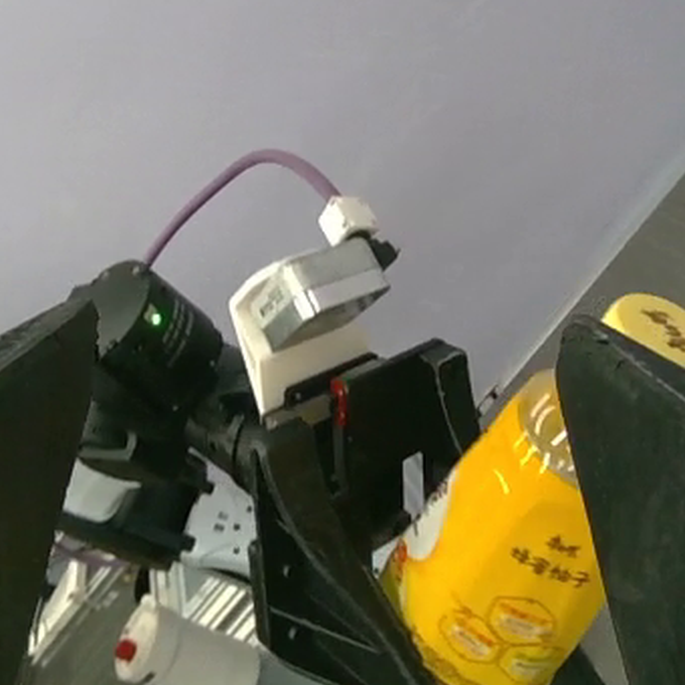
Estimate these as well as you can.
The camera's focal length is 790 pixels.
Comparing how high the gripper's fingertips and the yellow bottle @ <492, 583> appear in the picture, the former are higher.
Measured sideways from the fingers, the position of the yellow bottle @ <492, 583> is 5.1 cm to the right.
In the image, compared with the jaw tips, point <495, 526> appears lower.
